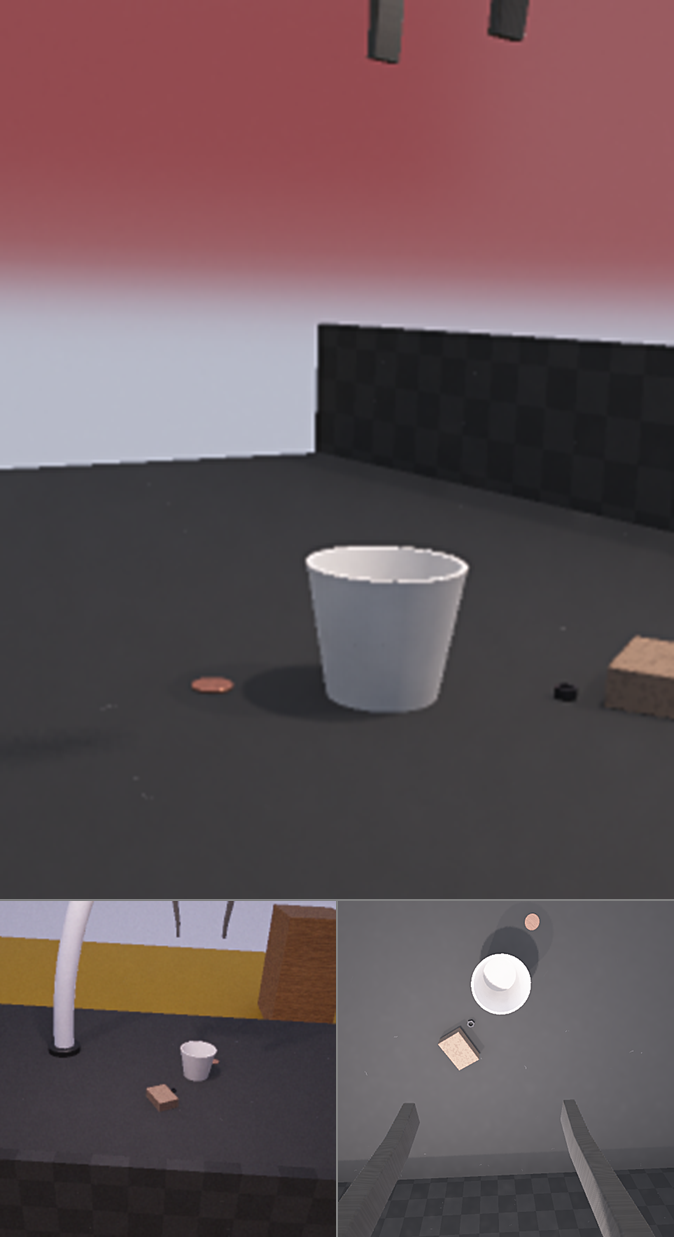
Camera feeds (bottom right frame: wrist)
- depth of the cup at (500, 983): 48.3 cm
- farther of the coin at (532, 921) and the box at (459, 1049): the box
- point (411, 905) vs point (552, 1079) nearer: point (411, 905)
